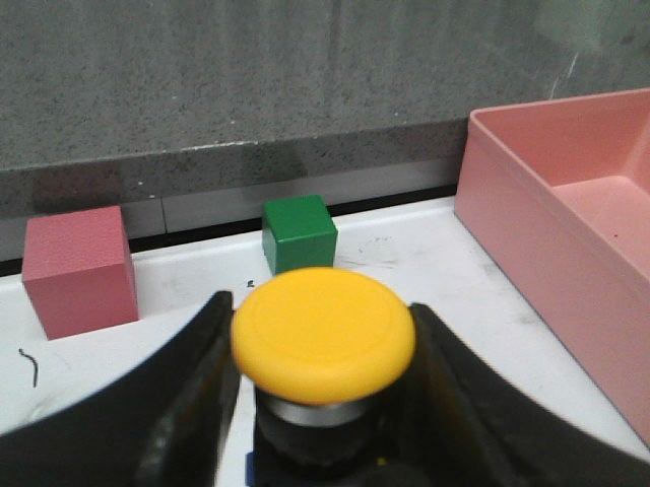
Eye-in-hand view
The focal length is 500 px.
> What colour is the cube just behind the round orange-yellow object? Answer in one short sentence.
The cube is green.
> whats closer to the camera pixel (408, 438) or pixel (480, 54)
Pixel (408, 438), it seems.
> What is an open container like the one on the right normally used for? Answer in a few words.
Holding or storing things
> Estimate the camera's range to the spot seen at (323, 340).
Its depth is about 9.8 centimeters.
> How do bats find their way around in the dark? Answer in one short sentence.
Most bats make high-pitched calls and listen for the echoes.
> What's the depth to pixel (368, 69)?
49.3 centimeters, roughly.
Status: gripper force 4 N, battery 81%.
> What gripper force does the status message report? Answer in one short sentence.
The gripper force is 4 N.
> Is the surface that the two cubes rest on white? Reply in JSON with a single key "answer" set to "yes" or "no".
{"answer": "yes"}
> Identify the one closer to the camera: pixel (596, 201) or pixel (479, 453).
pixel (479, 453)
